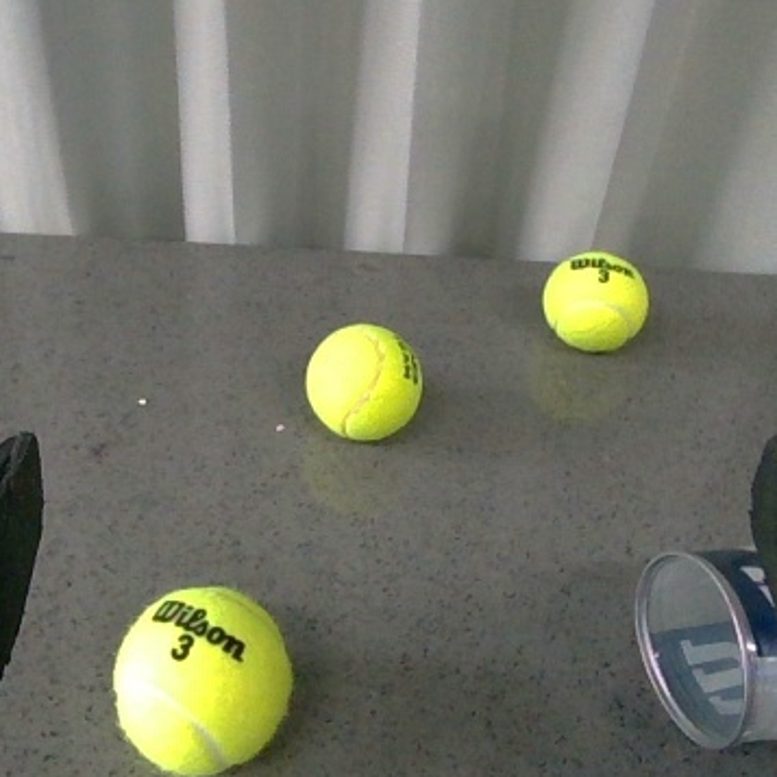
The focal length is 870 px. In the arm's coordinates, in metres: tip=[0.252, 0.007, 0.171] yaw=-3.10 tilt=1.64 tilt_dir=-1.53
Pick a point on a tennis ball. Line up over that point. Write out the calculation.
Tennis ball: at (203, 673)
Going straight down, the gripper lands: below the picture
Error right in the picture ~ -0.041 m
Error up in the picture ~ 0.137 m
Picture right, in the arm's axes = (cos(yaw), sin(yaw)) = (cos(-3.10), sin(-3.10)) = (-0.999, -0.042)
Picture up, in the arm's axes = (-sin(yaw), cos(yaw)) = (0.042, -0.999)
Move = error right * picture right + error up * picture up = -0.041 * (-0.999, -0.042) + 0.137 * (0.042, -0.999) = (0.047, -0.135) m
Goal = tip + move = (0.252, 0.007) + (0.047, -0.135) = (0.299, -0.128) m
Length of the move = sqrt(0.047**2 + (-0.135)**2) = 0.143 m
Already lined up (within 0.02 m)? 0.143 >= 0.02, so no
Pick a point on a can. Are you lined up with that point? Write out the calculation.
Can: at (691, 662)
Going straight down, the gripper lands: below the picture
Error right in the picture ~ 0.168 m
Error up in the picture ~ 0.187 m
Picture right, in the arm's axes = (cos(yaw), sin(yaw)) = (cos(-3.10), sin(-3.10)) = (-0.999, -0.042)
Picture up, in the arm's axes = (-sin(yaw), cos(yaw)) = (0.042, -0.999)
Move = error right * picture right + error up * picture up = 0.168 * (-0.999, -0.042) + 0.187 * (0.042, -0.999) = (-0.160, -0.194) m
Goal = tip + move = (0.252, 0.007) + (-0.160, -0.194) = (0.092, -0.187) m
Length of the move = sqrt((-0.160)**2 + (-0.194)**2) = 0.251 m
Lined up (within 0.02 m)? 0.251 >= 0.02, so no
